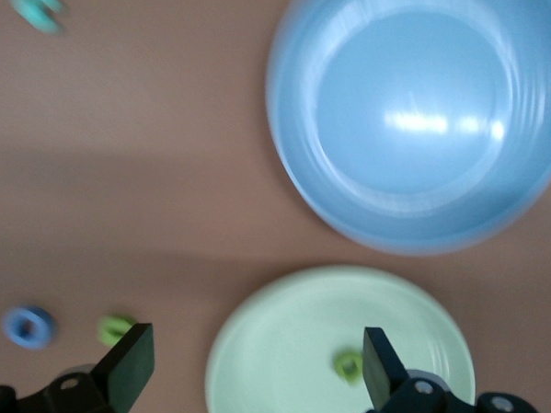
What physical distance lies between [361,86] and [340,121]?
0.03m

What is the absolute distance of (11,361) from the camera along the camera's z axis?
294 mm

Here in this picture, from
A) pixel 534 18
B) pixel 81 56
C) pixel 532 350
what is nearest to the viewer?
pixel 534 18

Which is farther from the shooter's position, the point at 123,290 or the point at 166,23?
the point at 123,290

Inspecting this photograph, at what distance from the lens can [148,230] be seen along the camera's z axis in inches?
10.59

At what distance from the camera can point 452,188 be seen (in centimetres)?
24.5

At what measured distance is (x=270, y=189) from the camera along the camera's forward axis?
0.850 feet

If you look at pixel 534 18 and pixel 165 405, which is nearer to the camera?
pixel 534 18

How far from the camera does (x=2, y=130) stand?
0.26m

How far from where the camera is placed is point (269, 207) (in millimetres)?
261

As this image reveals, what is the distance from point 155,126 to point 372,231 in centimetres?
16.8

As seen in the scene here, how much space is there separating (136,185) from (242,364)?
0.16 metres

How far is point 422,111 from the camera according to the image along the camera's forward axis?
0.24m

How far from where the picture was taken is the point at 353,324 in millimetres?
266

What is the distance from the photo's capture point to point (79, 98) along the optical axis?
255 millimetres

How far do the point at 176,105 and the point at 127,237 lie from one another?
4.15 inches

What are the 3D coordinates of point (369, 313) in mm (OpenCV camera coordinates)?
(70, 80, 264)

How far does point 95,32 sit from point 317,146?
17.2 cm

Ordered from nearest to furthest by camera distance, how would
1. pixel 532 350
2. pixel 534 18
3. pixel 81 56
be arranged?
pixel 534 18
pixel 81 56
pixel 532 350

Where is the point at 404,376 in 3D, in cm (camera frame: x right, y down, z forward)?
(4.2, 5.5, 11.3)

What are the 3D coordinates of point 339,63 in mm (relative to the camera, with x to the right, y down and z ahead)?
(43, -95, 237)

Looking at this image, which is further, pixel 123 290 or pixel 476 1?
pixel 123 290

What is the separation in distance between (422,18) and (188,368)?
308 millimetres
